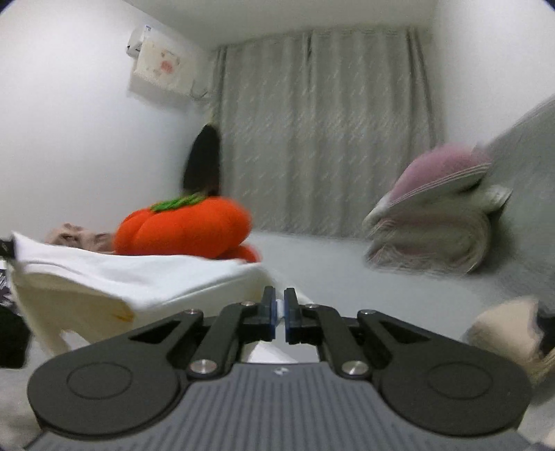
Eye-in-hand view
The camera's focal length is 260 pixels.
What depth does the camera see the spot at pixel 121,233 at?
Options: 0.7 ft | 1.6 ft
1.6 ft

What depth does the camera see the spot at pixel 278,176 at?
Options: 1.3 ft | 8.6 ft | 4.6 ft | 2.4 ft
8.6 ft

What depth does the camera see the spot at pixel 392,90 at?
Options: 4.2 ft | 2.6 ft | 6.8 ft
6.8 ft

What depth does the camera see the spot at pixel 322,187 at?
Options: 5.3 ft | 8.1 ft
8.1 ft

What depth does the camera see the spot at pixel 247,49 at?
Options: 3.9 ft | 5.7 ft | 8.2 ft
8.2 ft

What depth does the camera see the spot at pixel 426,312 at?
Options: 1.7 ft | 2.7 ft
1.7 ft

